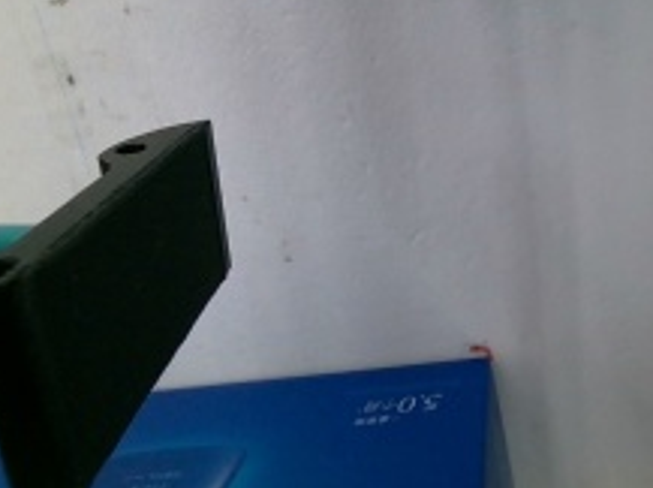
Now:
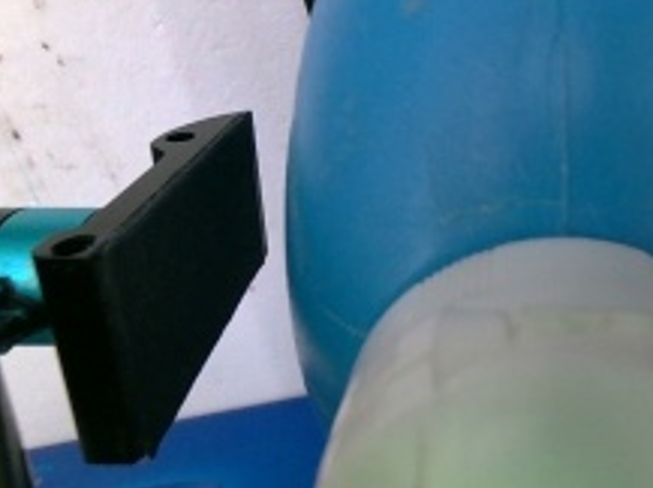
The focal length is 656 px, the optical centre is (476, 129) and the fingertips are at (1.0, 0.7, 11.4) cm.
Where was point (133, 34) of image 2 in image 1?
out of view
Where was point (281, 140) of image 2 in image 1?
[337, 111]
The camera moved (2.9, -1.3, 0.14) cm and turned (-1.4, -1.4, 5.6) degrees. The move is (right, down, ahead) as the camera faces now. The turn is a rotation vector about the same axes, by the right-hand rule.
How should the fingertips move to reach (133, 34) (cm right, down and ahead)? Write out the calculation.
Match in image 1: out of view, so can't triangulate
Depth by eye ≈ 25.3 cm
Right of the camera = (x - centre x) × depth / focal length = (133 - 476) × 25.3 / 656 = -13.2 cm
Down from the camera = (y - centre y) × depth / focal length = (34 - 129) × 25.3 / 656 = -3.7 cm
Offset = (right, down, depth) - fingertips = (-13.2, -3.7, 25.3) - (1.0, 0.7, 11.4) = (-14.2, -4.4, 13.9) cm
Between the fingers? no
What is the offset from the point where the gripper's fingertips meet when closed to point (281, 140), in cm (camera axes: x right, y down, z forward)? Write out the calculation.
Match in image 1: (337, 111)
Lens distortion: small
Corrected for the turn = (337, 111) rotated by (1.4, 1.4, -5.6) degrees = (352, 108)
Parallax in x = 352 - 281 = 71 px
Pixels from centre = 352 - 476 = -124 px
Depth = (focal length × move right - pixels from centre × move ahead) / parallax = (656 × 2.9 - (-124) × 0.14) / 71 = (1902.4 - (-17.36)) / 71 = 1919.76 / 71 = 27.0 cm
Right of the camera = (x - centre x) × depth / focal length = (281 - 476) × 27.0 / 656 = -8.0 cm
Down from the camera = (y - centre y) × depth / focal length = (140 - 129) × 27.0 / 656 = 0.5 cm
Offset = (right, down, depth) - fingertips = (-8.0, 0.5, 27.0) - (1.0, 0.7, 11.4) = (-9.0, -0.2, 15.6) cm
Between the fingers? no
